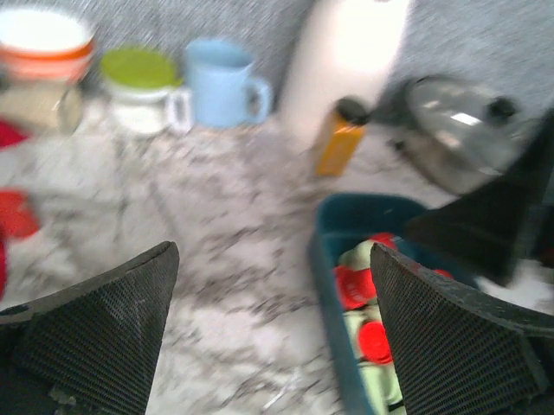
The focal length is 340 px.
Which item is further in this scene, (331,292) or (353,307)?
(353,307)

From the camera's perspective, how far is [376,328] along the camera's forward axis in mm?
312

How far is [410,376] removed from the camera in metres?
0.105

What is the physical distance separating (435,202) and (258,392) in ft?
1.232

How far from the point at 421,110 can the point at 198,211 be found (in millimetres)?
439

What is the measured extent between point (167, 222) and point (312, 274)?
16.8 cm

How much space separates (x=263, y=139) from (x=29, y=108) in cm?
28.3

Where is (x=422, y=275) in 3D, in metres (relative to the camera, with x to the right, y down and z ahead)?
(0.045, 0.020, 0.103)

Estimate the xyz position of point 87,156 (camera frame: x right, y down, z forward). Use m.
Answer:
(-0.223, -0.062, 0.398)

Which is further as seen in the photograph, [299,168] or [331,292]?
[299,168]

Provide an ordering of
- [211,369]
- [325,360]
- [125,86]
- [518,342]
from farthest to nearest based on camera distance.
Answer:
[125,86] → [325,360] → [211,369] → [518,342]

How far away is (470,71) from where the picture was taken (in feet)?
2.056

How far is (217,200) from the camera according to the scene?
406 mm

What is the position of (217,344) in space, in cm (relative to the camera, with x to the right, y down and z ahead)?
(-5.3, 12.2, 30.4)

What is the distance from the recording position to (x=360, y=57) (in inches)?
15.83

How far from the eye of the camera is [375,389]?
28.0 centimetres

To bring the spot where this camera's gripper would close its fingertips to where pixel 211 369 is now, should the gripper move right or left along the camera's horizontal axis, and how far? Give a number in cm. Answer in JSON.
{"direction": "left", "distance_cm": 5.0}

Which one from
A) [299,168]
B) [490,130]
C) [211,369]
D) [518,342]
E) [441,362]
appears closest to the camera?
[518,342]

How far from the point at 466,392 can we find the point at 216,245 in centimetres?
31.0

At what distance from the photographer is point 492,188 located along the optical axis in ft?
0.682

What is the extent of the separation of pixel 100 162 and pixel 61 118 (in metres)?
0.062

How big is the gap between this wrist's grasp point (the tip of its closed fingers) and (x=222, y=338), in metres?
0.193

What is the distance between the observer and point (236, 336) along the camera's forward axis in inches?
12.30

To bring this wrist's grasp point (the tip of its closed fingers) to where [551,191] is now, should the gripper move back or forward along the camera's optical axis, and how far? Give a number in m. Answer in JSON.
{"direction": "forward", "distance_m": 0.027}

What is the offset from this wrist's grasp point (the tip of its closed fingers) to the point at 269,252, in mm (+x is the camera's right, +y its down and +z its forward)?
(-2, 30, 229)

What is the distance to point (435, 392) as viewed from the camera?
0.293 feet
